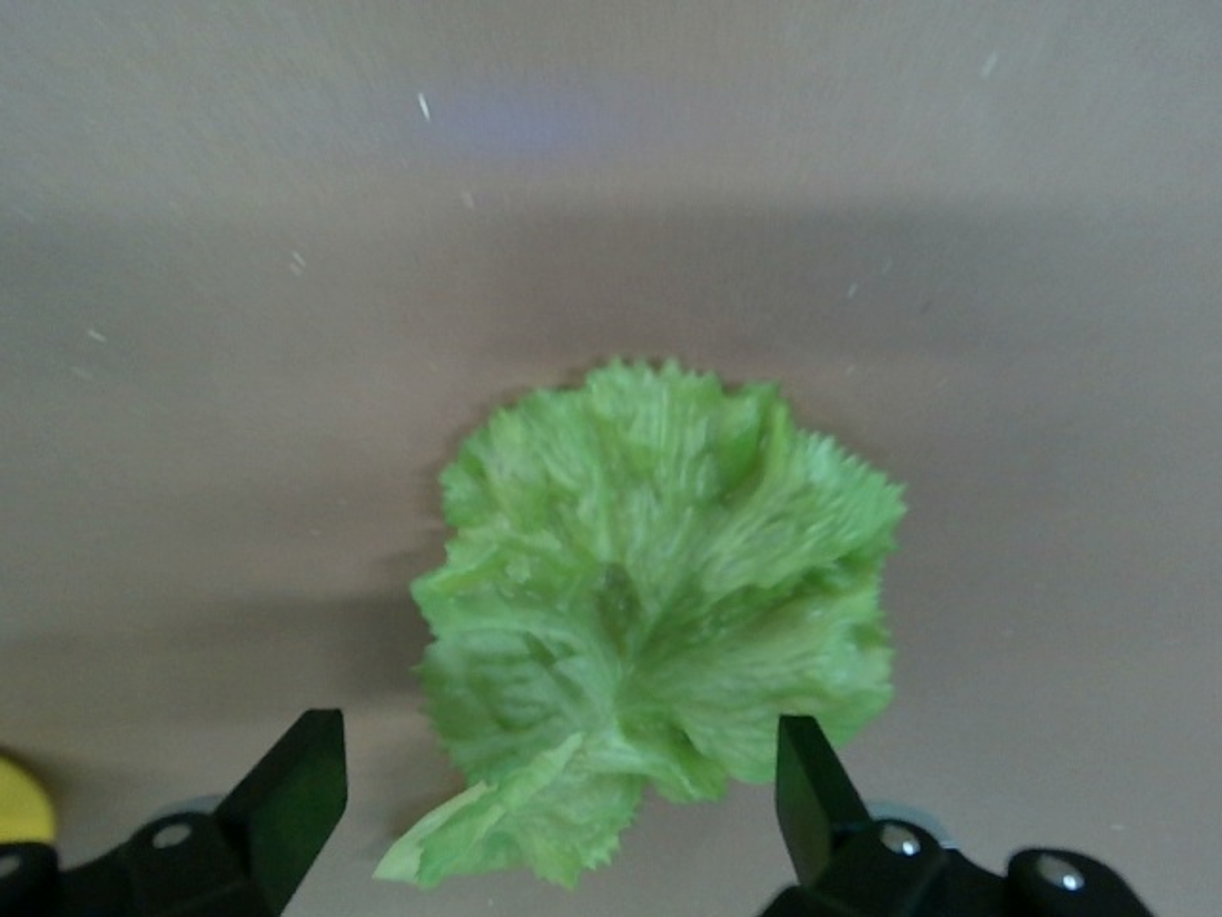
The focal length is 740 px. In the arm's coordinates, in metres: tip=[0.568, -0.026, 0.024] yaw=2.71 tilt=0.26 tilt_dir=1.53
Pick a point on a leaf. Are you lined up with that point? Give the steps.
Leaf: pixel (659, 619)
Going straight down, the gripper lands at: (564, 696)
Error right in the image ≈ 0.024 m
Error up in the image ≈ 0.014 m
Image right, in the arm's axes = (cos(yaw), sin(yaw)) = (cos(2.71), sin(2.71)) = (-0.908, 0.418)
Image up, in the arm's axes = (-sin(yaw), cos(yaw)) = (-0.418, -0.908)
Move = error right * image right + error up * image up = 0.024 * (-0.908, 0.418) + 0.014 * (-0.418, -0.908) = (-0.028, -0.003) m
New position = tip + move = (0.568, -0.026) + (-0.028, -0.003) = (0.540, -0.029) m
Distance to move = sqrt((-0.028)^2 + (-0.003)^2) = 0.028 m
Lined up (within 0.02 m)? 0.028 >= 0.02, so no
